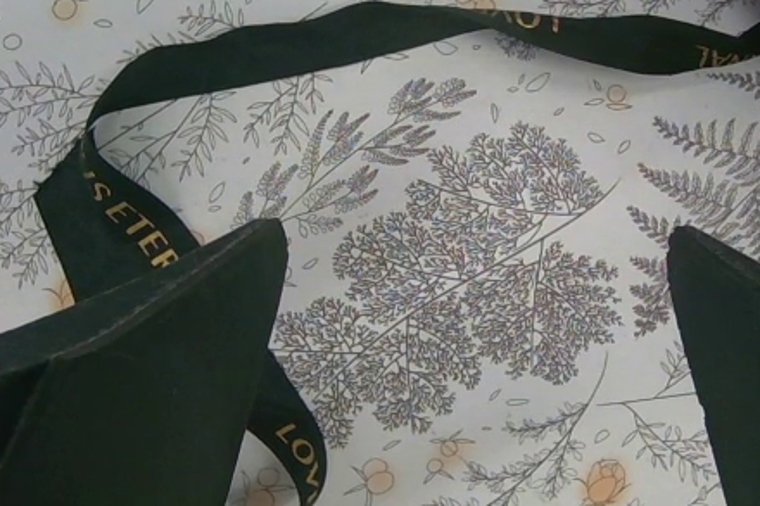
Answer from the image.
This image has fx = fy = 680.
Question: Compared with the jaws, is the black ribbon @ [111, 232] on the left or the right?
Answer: To center on the black ribbon @ [111, 232], the arm must translate left.

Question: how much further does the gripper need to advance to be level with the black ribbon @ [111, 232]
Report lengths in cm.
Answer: Ignoring sideways offset, the black ribbon @ [111, 232] is ahead of the fingertips along the approach axis by 5.6cm.

